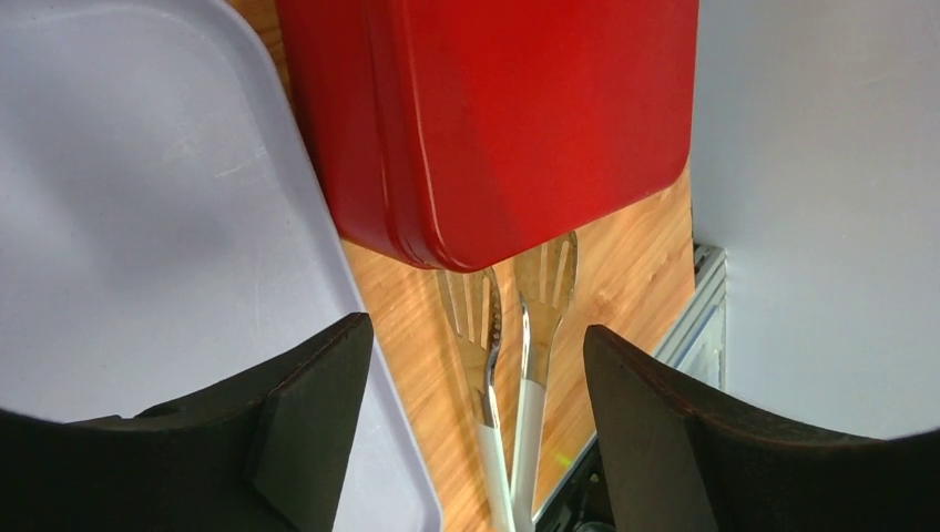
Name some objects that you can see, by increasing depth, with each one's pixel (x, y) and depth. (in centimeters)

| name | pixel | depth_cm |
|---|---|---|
| red metal box | [450, 134] | 14.6 |
| gray tray | [167, 231] | 15.6 |
| fork with white handle | [471, 303] | 26.1 |
| fork with white handle | [545, 274] | 28.1 |

